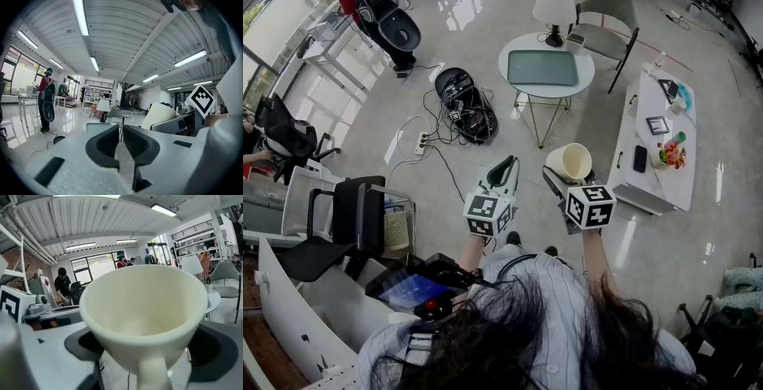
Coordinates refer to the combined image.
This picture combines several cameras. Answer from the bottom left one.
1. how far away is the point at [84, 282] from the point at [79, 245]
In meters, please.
2.35m.
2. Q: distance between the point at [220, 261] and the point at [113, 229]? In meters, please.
4.49m.
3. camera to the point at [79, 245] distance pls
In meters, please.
3.02m.
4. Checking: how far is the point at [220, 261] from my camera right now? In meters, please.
1.56m.
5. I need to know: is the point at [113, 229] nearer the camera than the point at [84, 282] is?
Yes.
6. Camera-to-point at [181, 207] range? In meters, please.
1.57m.
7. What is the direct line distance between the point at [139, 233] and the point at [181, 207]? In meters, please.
2.34m.
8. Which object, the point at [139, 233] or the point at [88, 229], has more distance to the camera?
The point at [139, 233].
